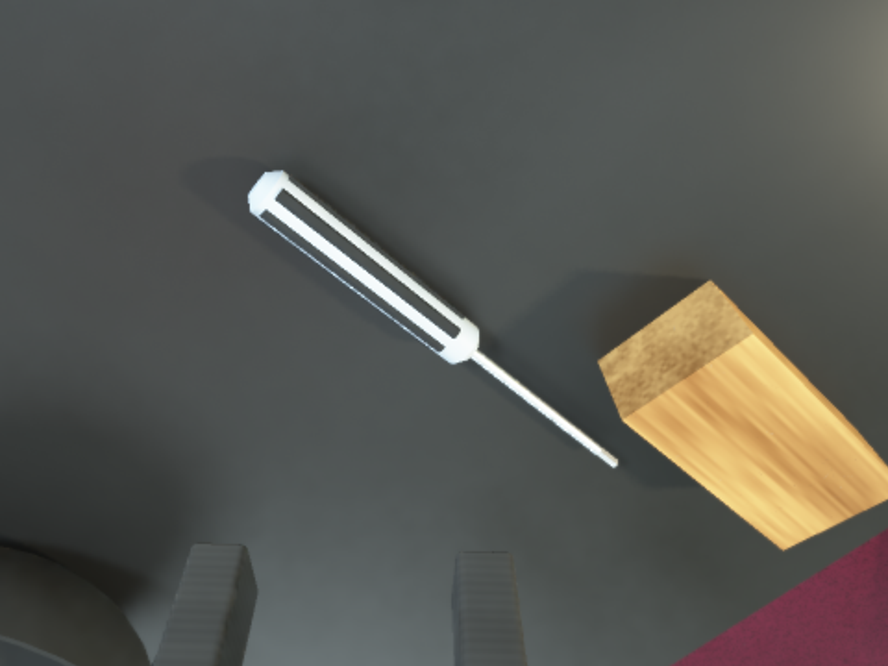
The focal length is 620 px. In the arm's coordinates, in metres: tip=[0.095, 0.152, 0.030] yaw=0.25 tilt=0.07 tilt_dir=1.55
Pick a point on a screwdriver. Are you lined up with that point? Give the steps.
Screwdriver: at (382, 282)
Going straight down, the gripper lands at: (373, 315)
Error right in the picture ≈ 0.003 m
Error up in the picture ≈ 0.021 m
Picture right, in the arm's axes = (cos(yaw), sin(yaw)) = (cos(0.25), sin(0.25)) = (0.969, 0.247)
Picture up, in the arm's axes = (-sin(yaw), cos(yaw)) = (-0.247, 0.969)
Move = error right · picture right + error up · picture up = 0.003 · (0.969, 0.247) + 0.021 · (-0.247, 0.969) = (-0.002, 0.021) m
New position = tip + move = (0.095, 0.152) + (-0.002, 0.021) = (0.093, 0.173) m
Distance to move = √((-0.002)² + 0.021²) = 0.021 m
Lined up (within 0.02 m)? 0.021 ≥ 0.02, so no
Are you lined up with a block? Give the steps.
Block: at (744, 420)
Going straight down, the gripper lands at: (373, 315)
Error right in the picture ≈ 0.108 m
Error up in the picture ≈ -0.016 m
Picture right, in the arm's axes = (cos(yaw), sin(yaw)) = (cos(0.25), sin(0.25)) = (0.969, 0.247)
Picture up, in the arm's axes = (-sin(yaw), cos(yaw)) = (-0.247, 0.969)
Move = error right · picture right + error up · picture up = 0.108 · (0.969, 0.247) + (-0.016) · (-0.247, 0.969) = (0.109, 0.011) m
New position = tip + move = (0.095, 0.152) + (0.109, 0.011) = (0.204, 0.163) m
Distance to move = √(0.109² + 0.011²) = 0.110 m
Lined up (within 0.02 m)? 0.110 ≥ 0.02, so no
